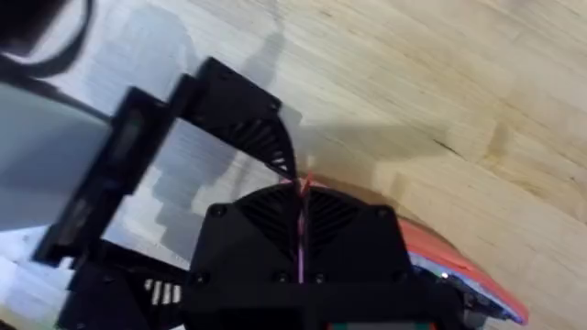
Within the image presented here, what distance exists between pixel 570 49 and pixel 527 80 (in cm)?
4.9

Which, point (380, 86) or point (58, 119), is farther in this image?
point (380, 86)

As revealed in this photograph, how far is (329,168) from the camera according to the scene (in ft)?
1.083

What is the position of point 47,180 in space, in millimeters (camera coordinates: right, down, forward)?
(-108, 9, 145)

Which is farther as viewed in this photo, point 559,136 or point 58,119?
point 559,136

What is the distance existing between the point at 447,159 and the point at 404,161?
0.137 feet

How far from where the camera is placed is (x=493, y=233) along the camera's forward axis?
328 mm

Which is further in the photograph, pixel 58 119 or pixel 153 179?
pixel 153 179

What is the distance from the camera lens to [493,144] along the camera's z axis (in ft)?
1.069

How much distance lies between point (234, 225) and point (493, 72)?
0.298 meters

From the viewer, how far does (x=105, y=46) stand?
333mm

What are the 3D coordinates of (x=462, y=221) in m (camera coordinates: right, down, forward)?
(0.162, 0.060, 0.328)

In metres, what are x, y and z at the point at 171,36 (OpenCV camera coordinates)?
(-0.125, -0.123, 0.331)

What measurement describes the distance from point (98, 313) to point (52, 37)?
0.286 metres

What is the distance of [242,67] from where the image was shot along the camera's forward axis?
1.084ft

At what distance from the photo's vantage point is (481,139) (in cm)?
32.6

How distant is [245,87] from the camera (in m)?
0.200

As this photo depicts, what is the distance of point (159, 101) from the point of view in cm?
17.5

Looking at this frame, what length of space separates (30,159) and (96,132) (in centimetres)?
2.9

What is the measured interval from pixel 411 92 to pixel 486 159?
9.9 cm

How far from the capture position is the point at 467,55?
325mm
